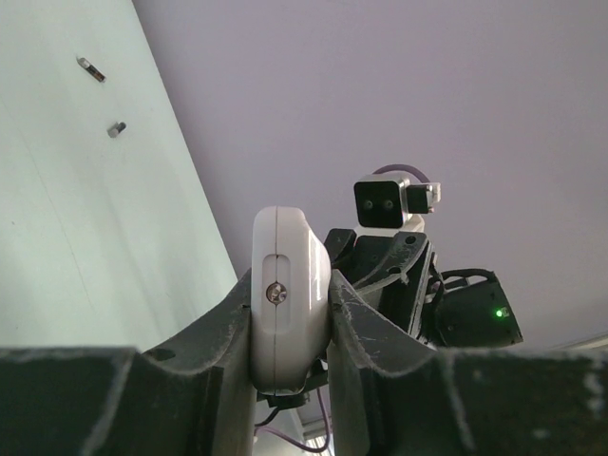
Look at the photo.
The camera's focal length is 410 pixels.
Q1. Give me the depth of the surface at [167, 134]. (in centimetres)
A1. 73 cm

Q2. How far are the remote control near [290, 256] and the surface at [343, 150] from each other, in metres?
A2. 0.73 m

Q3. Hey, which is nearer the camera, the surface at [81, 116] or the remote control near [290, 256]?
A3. The remote control near [290, 256]

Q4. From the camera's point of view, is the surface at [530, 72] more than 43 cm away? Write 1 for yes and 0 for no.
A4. 1

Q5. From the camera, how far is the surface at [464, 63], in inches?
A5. 31 in

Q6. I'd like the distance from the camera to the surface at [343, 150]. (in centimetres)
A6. 82 cm

